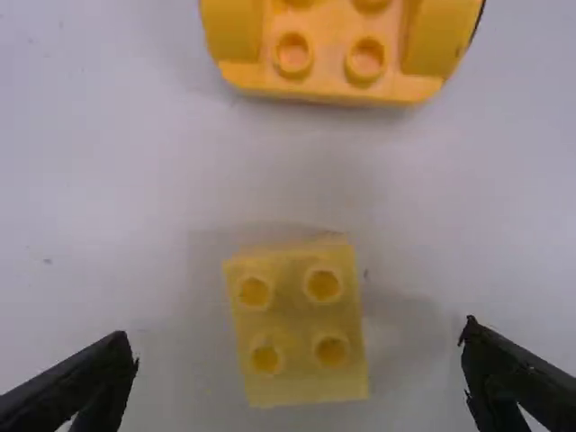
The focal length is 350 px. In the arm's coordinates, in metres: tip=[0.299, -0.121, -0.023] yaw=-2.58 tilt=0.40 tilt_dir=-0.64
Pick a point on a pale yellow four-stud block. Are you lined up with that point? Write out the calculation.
Pale yellow four-stud block: at (296, 315)
Where the gripper would land: (297, 346)
Error right in the picture ≈ 0.001 m
Error up in the picture ≈ 0.011 m
Picture right, in the arm's axes = (cos(yaw), sin(yaw)) = (cos(-2.58), sin(-2.58)) = (-0.846, -0.533)
Picture up, in the arm's axes = (-sin(yaw), cos(yaw)) = (0.533, -0.846)
Move = error right × picture right + error up × picture up = 0.001 × (-0.846, -0.533) + 0.011 × (0.533, -0.846) = (0.005, -0.010) m
Goal = tip + move = (0.299, -0.121) + (0.005, -0.010) = (0.304, -0.131) m
Distance to move = √(0.005² + (-0.010)²) = 0.011 m
Lined up (within 0.02 m)? 0.011 < 0.02, so yes
